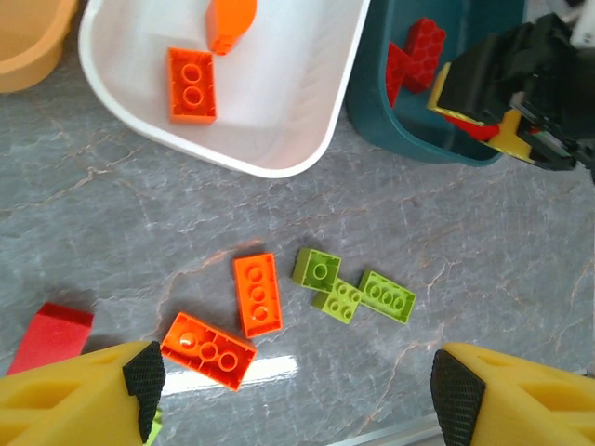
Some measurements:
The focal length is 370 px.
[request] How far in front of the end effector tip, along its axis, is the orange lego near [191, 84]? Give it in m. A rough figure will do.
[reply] 0.20 metres more.
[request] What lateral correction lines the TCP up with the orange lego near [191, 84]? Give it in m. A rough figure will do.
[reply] I'd say 0.08 metres to the left.
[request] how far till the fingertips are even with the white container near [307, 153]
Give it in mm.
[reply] Looks like 187 millimetres.
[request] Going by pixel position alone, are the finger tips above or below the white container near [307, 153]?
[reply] In the image, the finger tips are below the white container near [307, 153].
